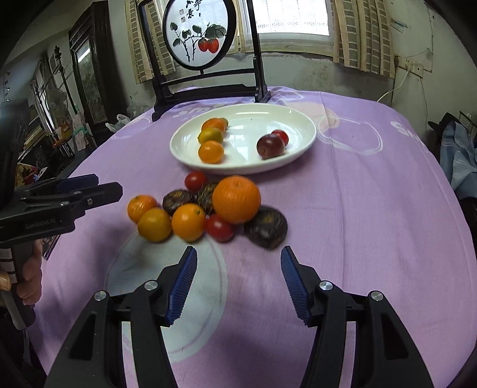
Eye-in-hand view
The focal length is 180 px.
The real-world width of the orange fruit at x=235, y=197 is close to 4.5 cm.
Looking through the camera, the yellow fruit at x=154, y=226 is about 18.4 cm away.
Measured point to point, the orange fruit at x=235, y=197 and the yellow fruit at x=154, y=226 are 9.7 cm apart.
